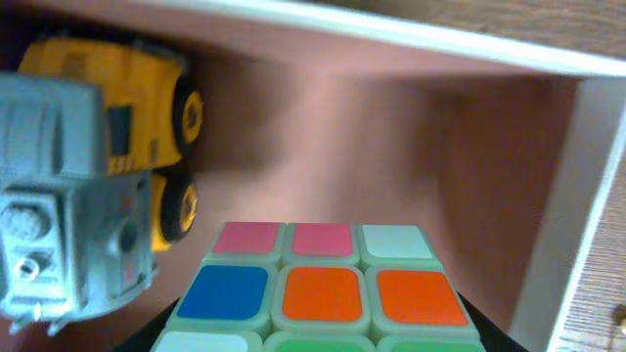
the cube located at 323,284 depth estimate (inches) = 3
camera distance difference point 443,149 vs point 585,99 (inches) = 3
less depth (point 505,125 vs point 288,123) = point 505,125
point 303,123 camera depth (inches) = 6
